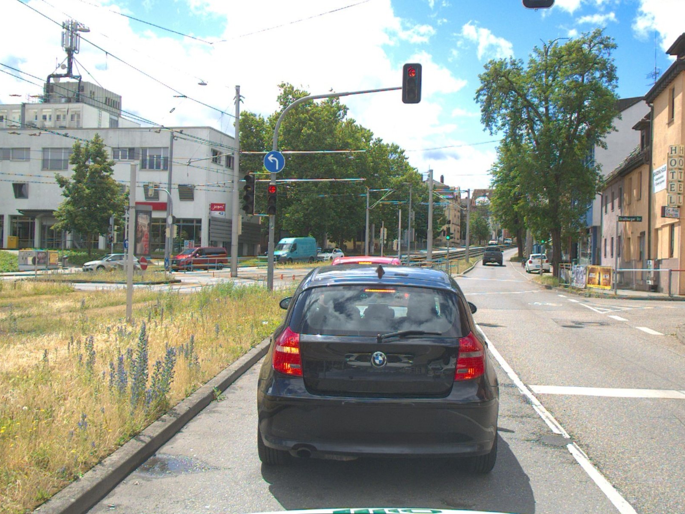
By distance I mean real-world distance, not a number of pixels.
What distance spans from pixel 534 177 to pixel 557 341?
27121 mm

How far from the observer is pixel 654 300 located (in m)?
24.5

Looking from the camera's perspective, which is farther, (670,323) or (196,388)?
(670,323)

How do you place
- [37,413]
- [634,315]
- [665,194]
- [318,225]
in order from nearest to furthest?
1. [37,413]
2. [634,315]
3. [665,194]
4. [318,225]

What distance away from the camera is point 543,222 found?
37.8 metres

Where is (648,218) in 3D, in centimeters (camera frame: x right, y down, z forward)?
(1429, -173, 3212)

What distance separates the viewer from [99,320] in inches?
552

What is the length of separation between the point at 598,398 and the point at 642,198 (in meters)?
28.6

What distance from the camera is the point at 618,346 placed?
12.0 meters

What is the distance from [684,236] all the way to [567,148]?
1054cm

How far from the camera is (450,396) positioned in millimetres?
4433

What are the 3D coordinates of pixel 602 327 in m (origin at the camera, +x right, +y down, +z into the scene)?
(5.71, 1.49, 15.14)

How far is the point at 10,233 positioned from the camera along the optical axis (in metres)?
73.9

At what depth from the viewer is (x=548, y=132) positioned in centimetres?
3764

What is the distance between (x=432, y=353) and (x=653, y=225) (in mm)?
29800

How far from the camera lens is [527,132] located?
42.7 metres

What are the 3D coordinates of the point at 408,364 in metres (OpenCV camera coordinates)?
(0.42, 0.65, 4.38)

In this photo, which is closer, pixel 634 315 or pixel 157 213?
pixel 634 315

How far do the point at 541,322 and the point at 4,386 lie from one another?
1222cm

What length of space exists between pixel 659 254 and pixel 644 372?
74.5 feet

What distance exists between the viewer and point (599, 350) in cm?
1154

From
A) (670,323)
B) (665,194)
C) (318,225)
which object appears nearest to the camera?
(670,323)

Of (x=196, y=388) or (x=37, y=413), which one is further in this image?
(x=196, y=388)
